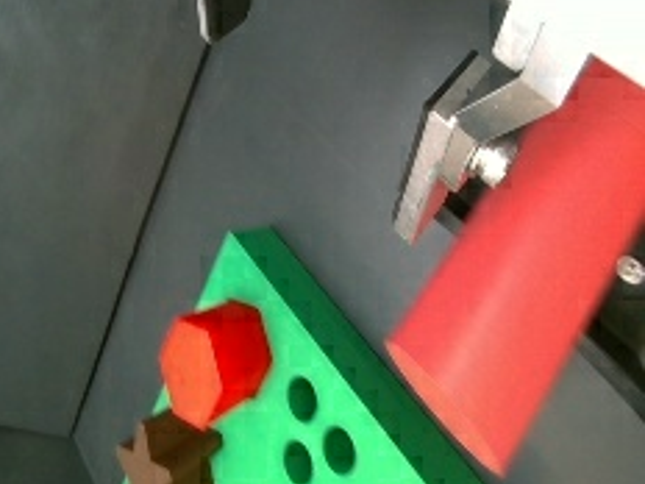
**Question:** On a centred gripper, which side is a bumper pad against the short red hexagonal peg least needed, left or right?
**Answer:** right

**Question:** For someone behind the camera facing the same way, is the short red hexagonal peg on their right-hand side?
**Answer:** no

